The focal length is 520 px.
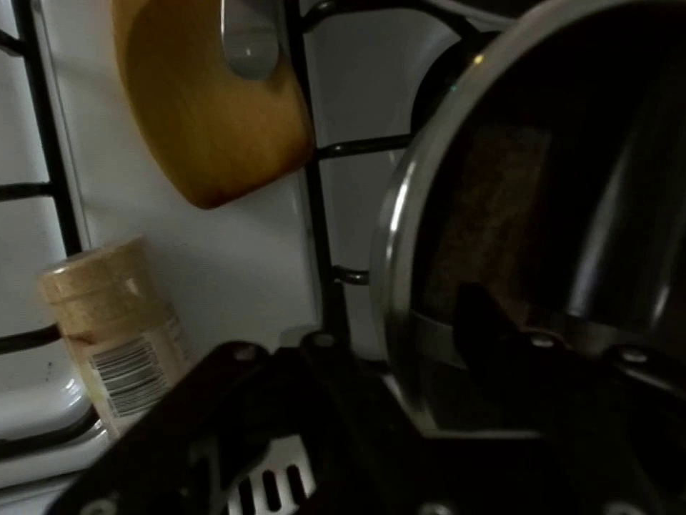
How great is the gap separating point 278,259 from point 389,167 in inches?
3.15

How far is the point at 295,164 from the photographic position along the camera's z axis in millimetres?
230

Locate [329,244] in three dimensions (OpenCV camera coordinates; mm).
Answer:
(-7, -7, 261)

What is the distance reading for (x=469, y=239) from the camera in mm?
194

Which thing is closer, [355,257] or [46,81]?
[46,81]

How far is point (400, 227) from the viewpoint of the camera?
0.436ft

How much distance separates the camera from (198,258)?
0.777ft

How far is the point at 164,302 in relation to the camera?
203 mm

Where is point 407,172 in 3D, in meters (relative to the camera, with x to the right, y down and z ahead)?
(0.016, -0.022, 0.135)

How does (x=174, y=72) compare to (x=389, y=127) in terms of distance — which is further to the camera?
(x=389, y=127)

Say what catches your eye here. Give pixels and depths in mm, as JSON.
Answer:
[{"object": "wooden spatula", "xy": [214, 144], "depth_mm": 220}, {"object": "spice bottle", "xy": [128, 357], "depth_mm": 191}, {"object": "steel mixing bowl", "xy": [407, 208], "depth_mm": 133}]

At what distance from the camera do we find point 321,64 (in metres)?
0.260

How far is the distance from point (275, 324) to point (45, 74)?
0.148 metres

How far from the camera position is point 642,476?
79mm

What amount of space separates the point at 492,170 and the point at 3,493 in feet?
0.827

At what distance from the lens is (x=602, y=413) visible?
0.098 m

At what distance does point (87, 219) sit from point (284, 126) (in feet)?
0.311

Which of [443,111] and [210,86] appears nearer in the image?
[443,111]
